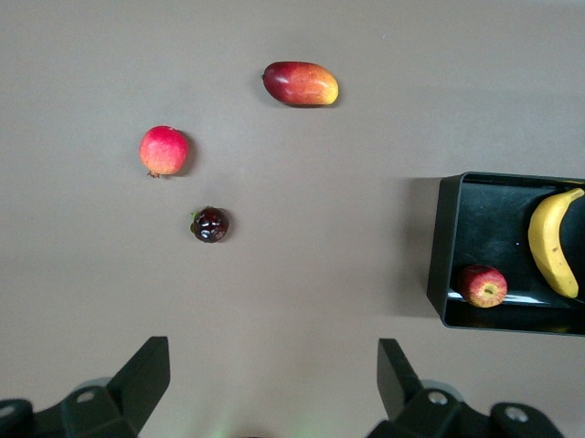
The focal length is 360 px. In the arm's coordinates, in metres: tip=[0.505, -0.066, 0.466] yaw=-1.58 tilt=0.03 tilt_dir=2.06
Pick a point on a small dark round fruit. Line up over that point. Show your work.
Small dark round fruit: at (210, 224)
Going straight down, the gripper lands at: (297, 230)
Offset right in the image ≈ -0.142 m
Offset up in the image ≈ 0.020 m
Image right, in the arm's axes = (cos(yaw), sin(yaw)) = (cos(-1.58), sin(-1.58)) = (-0.009, -1.000)
Image up, in the arm's axes = (-sin(yaw), cos(yaw)) = (1.000, -0.009)
Move = offset right × image right + offset up × image up = -0.142 × (-0.009, -1.000) + 0.020 × (1.000, -0.009) = (0.021, 0.142) m
New position = tip + move = (0.505, -0.066) + (0.021, 0.142) = (0.526, 0.076) m
Distance to move = √(0.021² + 0.142²) = 0.144 m
Lined up already (within 0.02 m)? 0.144 ≥ 0.02, so no
